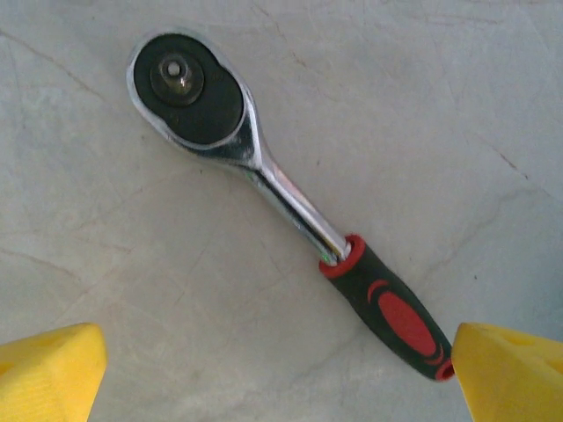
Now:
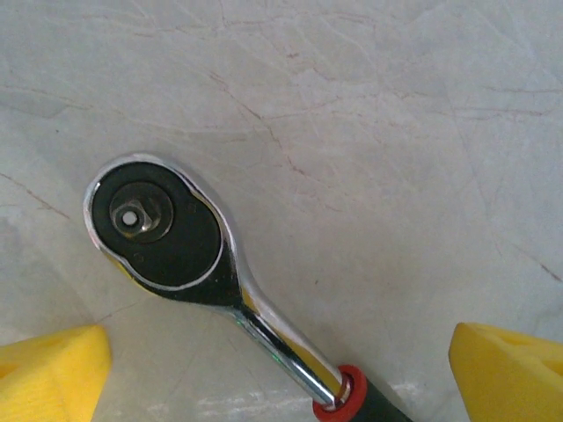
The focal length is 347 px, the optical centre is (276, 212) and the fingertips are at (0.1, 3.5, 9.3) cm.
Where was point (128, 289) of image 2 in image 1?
[157, 165]
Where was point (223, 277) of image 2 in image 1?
[246, 137]
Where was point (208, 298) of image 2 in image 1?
[232, 157]
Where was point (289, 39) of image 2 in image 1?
out of view
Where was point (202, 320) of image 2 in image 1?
[222, 194]
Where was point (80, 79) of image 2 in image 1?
out of view
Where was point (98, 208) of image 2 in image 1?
[139, 74]
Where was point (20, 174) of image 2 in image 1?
[61, 56]
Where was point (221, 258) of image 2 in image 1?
[244, 121]
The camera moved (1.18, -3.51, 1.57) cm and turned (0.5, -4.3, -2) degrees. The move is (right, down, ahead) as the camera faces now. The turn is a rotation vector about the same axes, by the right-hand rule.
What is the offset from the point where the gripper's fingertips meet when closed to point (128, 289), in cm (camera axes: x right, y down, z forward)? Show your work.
In image 1: (157, 165)
Lens distortion: small
Corrected for the turn = (157, 165) rotated by (-0.5, 4.3, 2) degrees = (187, 166)
Shift in y = 166 - 289 = -123 px
Pixels from centre = 166 - 212 = -46 px
Depth = (focal length * move down - pixels from centre * move ahead) / shift = (347 * (-3.51) - (-46) * 1.57) / (-123) = (-1217.97 - (-72.22)) / (-123) = -1145.75 / (-123) = 9.3 cm
Right of the camera = (x - centre x) * depth / focal length = (128 - 276) * 9.3 / 347 = -4.0 cm
Down from the camera = (y - centre y) * depth / focal length = (289 - 212) * 9.3 / 347 = 2.1 cm
From the fingertips = (right, down, depth) - fingertips = (-4.0, 2.1, 9.3) - (0.1, 3.5, 9.3) = (-4.1, -1.4, 0.0) cm
Is that point where the fingertips would close? maybe
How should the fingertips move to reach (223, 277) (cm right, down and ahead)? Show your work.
In image 1: (246, 137)
Lens distortion: small
Corrected for the turn = (246, 137) rotated by (-0.5, 4.3, 2) degrees = (275, 140)
Shift in y = 140 - 277 = -137 px
Pixels from centre = 140 - 212 = -72 px
Depth = (focal length * move down - pixels from centre * move ahead) / shift = (347 * (-3.51) - (-72) * 1.57) / (-137) = (-1217.97 - (-113.04)) / (-137) = -1104.93 / (-137) = 8.1 cm
Right of the camera = (x - centre x) * depth / focal length = (223 - 276) * 8.1 / 347 = -1.2 cm
Down from the camera = (y - centre y) * depth / focal length = (277 - 212) * 8.1 / 347 = 1.5 cm
From the fingertips = (right, down, depth) - fingertips = (-1.2, 1.5, 8.1) - (0.1, 3.5, 9.3) = (-1.3, -2.0, -1.2) cm
Is that point where the fingertips would close? no
